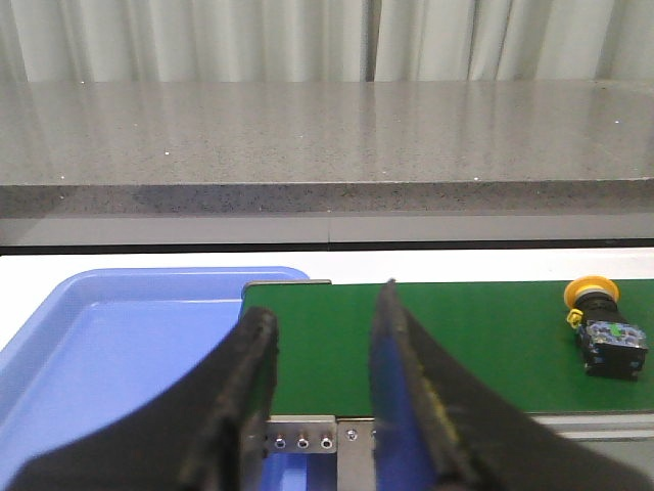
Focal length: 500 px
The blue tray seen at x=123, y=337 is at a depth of 0.493 meters.
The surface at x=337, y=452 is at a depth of 0.326 meters.
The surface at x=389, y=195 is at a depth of 0.600 meters.
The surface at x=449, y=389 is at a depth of 0.079 meters.
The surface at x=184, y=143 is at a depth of 0.738 meters.
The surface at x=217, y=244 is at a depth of 0.637 meters.
